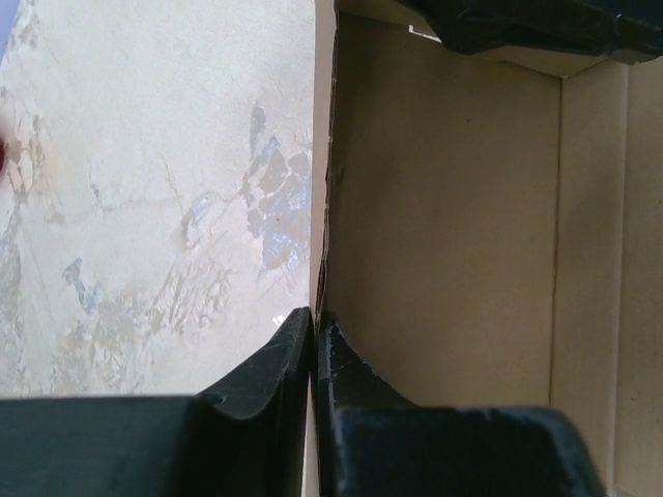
What's the depth to the point at (x=80, y=335) (millimetres)? Answer in a sentence.
Answer: The camera's distance to the point at (x=80, y=335) comes out to 374 millimeters.
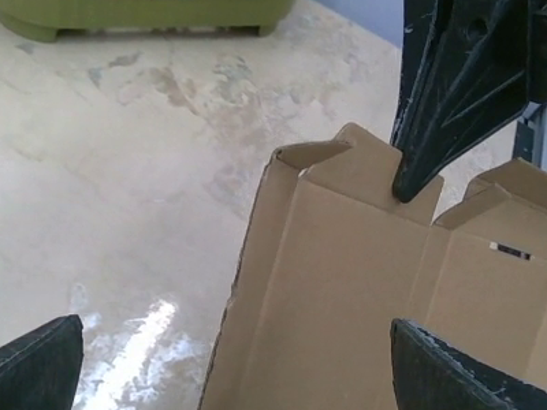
What's the depth to the point at (x=296, y=58) (millimetres)? Answer in a sentence.
Answer: The camera's distance to the point at (x=296, y=58) comes out to 656 millimeters.
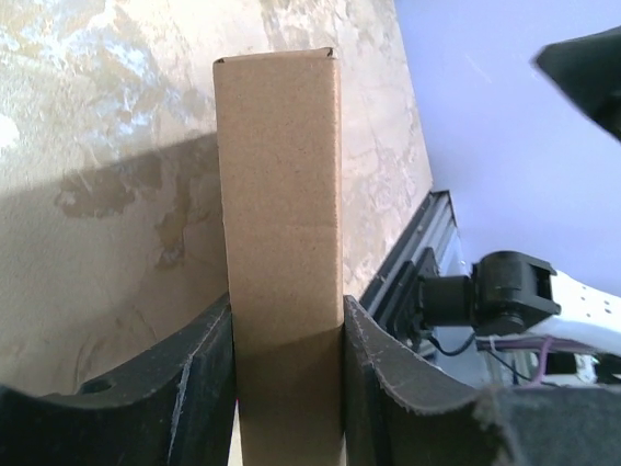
What's the depth to the point at (x=43, y=273) (millimetres)? Answer in a sentence.
Answer: The camera's distance to the point at (x=43, y=273) comes out to 168 millimeters.
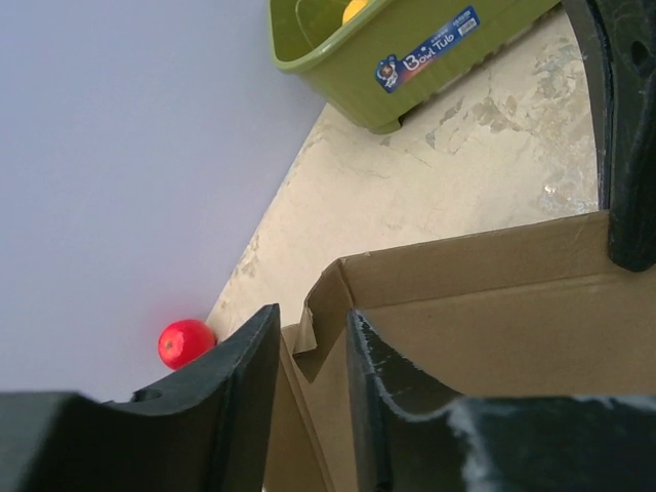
What's the depth to the point at (x=154, y=99) (millimetres)? Answer in a sentence.
Answer: The camera's distance to the point at (x=154, y=99) comes out to 523 millimeters.
